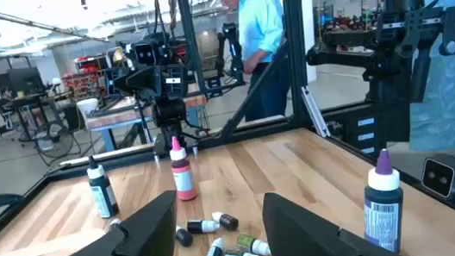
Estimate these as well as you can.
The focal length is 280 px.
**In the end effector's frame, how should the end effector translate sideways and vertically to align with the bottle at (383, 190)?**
0.174 metres to the right and 0.071 metres down

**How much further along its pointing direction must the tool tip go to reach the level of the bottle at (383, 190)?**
~0.156 metres

